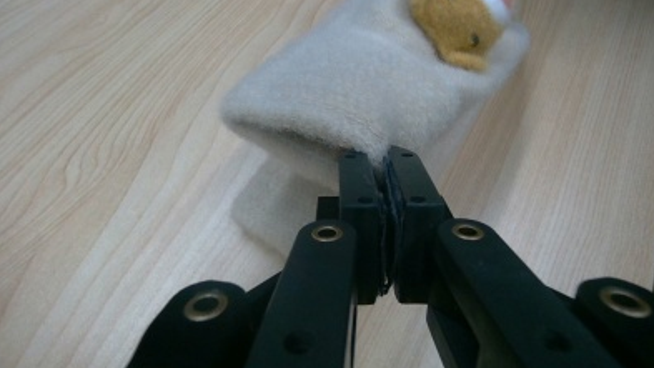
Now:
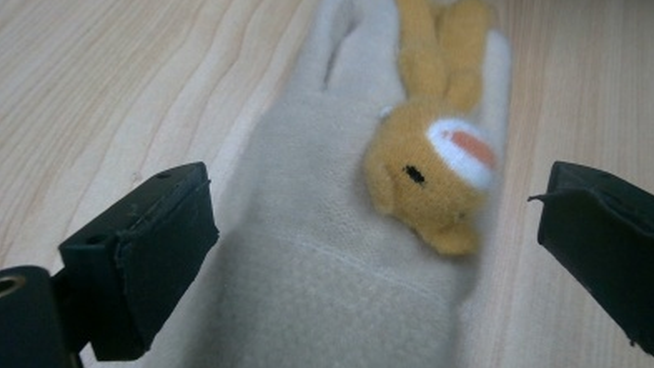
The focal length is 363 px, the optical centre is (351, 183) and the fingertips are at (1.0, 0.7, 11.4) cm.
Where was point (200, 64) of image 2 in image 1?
[281, 36]
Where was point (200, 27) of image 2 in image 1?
[284, 11]
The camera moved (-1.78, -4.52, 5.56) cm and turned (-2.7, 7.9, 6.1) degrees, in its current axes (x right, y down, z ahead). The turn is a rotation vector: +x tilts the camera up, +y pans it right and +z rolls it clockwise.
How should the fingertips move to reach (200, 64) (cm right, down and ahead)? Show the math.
Match in image 1: (281, 36)
Lens distortion: small
Corrected for the turn = (281, 36) rotated by (2.7, -7.9, -6.1) degrees = (208, 21)
Disparity in y = 21 - 64 = -43 px
Pixels from centre = 21 - 183 = -162 px
Depth = (focal length * move down - pixels from centre * move ahead) / disparity = (363 * (-4.52) - (-162) * 5.56) / (-43) = (-1640.76 - (-900.72)) / (-43) = -740.04 / (-43) = 17.2 cm
Right of the camera = (x - centre x) * depth / focal length = (200 - 351) * 17.2 / 363 = -7.2 cm
Down from the camera = (y - centre y) * depth / focal length = (64 - 183) * 17.2 / 363 = -5.6 cm
Offset = (right, down, depth) - fingertips = (-7.2, -5.6, 17.2) - (1.0, 0.7, 11.4) = (-8.2, -6.3, 5.8) cm
Between the fingers? no
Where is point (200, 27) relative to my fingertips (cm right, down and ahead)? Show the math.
Match in image 1: (284, 11)
Lens distortion: small
Corrected for the turn = (284, 11) rotated by (2.7, -7.9, -6.1) degrees = (208, -6)
Disparity in y = -6 - 27 = -33 px
Pixels from centre = -6 - 183 = -189 px
Depth = (focal length * move down - pixels from centre * move ahead) / disparity = (363 * (-4.52) - (-189) * 5.56) / (-33) = (-1640.76 - (-1050.84)) / (-33) = -589.92 / (-33) = 17.9 cm
Right of the camera = (x - centre x) * depth / focal length = (200 - 351) * 17.9 / 363 = -7.4 cm
Down from the camera = (y - centre y) * depth / focal length = (27 - 183) * 17.9 / 363 = -7.7 cm
Offset = (right, down, depth) - fingertips = (-7.4, -7.7, 17.9) - (1.0, 0.7, 11.4) = (-8.4, -8.4, 6.5) cm
Between the fingers? no
